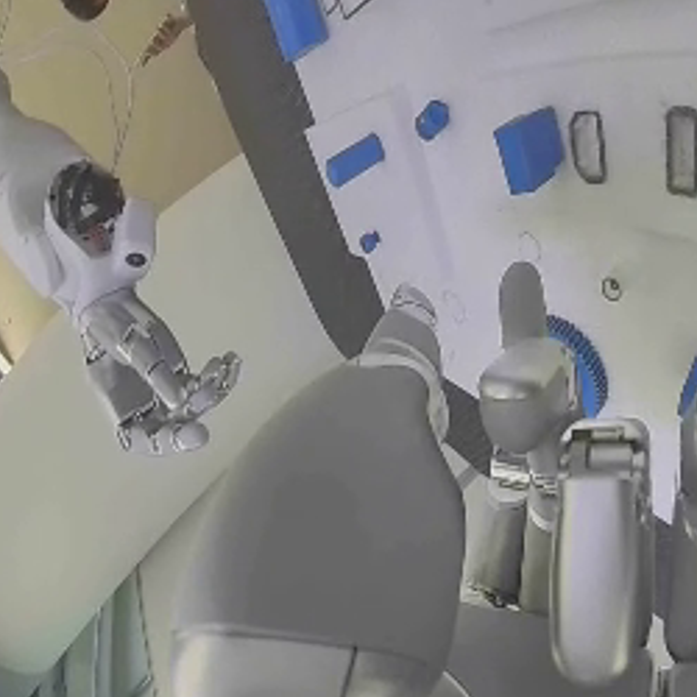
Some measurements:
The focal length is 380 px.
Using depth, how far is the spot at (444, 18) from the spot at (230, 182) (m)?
1.537 m.

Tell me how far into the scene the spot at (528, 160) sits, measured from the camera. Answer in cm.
11.9 cm.

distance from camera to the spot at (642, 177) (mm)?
97 mm.

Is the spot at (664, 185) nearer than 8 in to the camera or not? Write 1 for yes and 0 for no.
1

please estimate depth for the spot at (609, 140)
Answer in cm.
10.3 cm.

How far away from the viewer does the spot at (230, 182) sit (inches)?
60.0 in.

